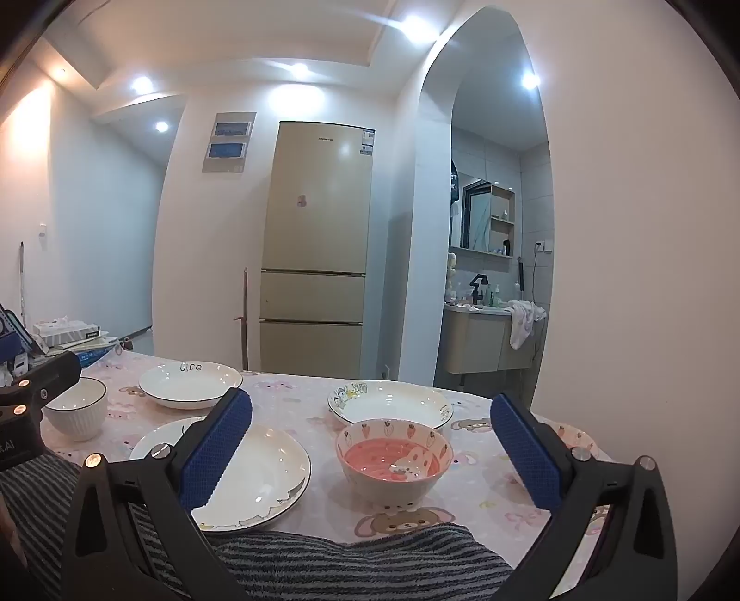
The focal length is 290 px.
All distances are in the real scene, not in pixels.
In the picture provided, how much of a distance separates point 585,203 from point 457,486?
60.7cm

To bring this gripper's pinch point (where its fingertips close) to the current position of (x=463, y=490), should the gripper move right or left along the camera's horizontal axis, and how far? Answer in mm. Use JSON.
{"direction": "right", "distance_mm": 109}

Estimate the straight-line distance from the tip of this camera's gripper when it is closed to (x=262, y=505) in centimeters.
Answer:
20.1

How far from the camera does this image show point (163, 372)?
1.487ft

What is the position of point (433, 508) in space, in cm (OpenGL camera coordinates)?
(6.8, -20.9, -23.9)

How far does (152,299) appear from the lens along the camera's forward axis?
5.309 feet

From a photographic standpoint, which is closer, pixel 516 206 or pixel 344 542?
pixel 344 542

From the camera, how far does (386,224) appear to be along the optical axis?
1944 millimetres

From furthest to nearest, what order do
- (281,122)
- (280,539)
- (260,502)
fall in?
1. (281,122)
2. (260,502)
3. (280,539)

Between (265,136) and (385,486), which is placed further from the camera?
(265,136)

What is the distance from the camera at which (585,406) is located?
447mm

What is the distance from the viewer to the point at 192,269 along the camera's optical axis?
1.664 m

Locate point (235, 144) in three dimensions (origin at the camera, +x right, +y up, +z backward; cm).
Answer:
(-94.7, 117.3, -162.1)

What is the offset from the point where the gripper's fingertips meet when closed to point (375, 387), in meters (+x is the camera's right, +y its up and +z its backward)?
(0.014, -0.116, -0.410)

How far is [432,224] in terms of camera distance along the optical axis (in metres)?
1.553

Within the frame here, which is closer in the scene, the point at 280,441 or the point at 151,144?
the point at 280,441

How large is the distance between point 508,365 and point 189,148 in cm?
280.4

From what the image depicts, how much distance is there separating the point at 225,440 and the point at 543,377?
716mm

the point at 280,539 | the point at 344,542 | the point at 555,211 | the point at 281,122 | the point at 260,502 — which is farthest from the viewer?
the point at 281,122

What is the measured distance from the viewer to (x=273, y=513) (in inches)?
7.58

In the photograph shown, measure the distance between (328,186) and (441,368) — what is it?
4.288ft

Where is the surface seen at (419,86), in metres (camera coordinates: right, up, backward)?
(0.330, 1.432, -1.394)

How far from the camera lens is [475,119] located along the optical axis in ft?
5.967

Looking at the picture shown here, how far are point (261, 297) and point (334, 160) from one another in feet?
2.600

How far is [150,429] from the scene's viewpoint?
0.290 metres

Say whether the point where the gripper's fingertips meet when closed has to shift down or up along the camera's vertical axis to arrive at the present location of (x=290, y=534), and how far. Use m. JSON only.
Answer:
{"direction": "down", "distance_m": 0.150}

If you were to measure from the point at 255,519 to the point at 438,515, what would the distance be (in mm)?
177
